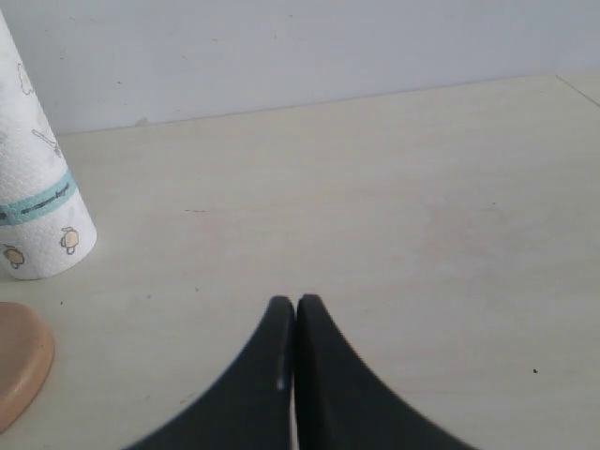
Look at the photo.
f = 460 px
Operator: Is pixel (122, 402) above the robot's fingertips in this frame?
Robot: no
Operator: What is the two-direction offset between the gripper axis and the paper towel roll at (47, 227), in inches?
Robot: left 8.3 in, down 3.3 in
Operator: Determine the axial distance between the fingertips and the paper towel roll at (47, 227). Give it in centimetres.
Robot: around 26.9 cm
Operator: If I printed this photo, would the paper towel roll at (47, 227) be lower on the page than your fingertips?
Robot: no
